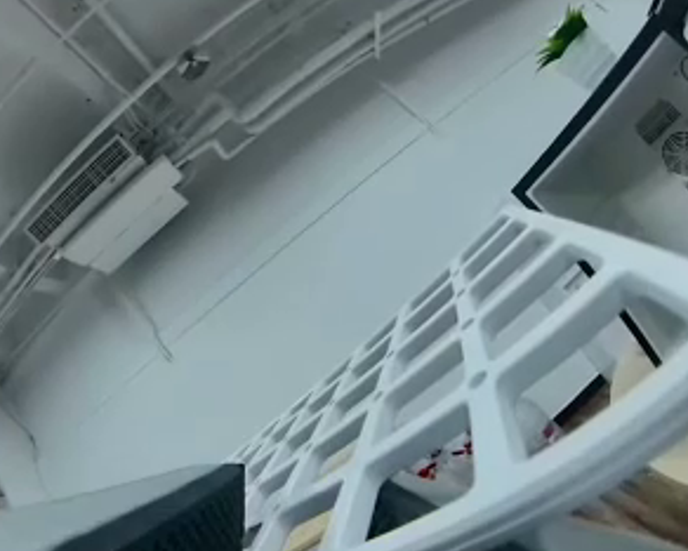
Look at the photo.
Question: The point at (34, 257) is further than the point at (64, 17) by how much?
A. 159 centimetres
B. 42 centimetres
C. 102 centimetres
D. 66 centimetres
Answer: D

Question: What depth would a depth sensor at the camera report for the point at (29, 173)?
A. 192 centimetres
B. 98 centimetres
Answer: A

Question: Looking at this photo, what's the depth of the point at (356, 281)?
A. 461 centimetres
B. 245 centimetres
Answer: B

Question: What depth would a depth sensor at the camera report for the point at (366, 177)?
A. 259 centimetres
B. 182 centimetres
C. 127 centimetres
D. 370 centimetres
Answer: A

